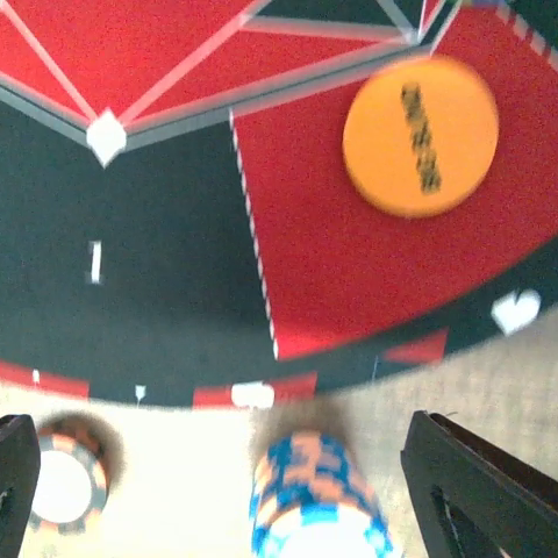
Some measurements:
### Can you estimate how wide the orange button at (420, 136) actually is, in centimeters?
Close to 4.8 cm.

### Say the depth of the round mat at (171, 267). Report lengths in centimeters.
Around 16.6 cm.

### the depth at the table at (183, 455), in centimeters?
17.8 cm.

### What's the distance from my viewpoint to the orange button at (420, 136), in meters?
Estimated at 0.147 m.

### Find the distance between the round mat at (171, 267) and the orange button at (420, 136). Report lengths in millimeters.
My estimate is 95 mm.

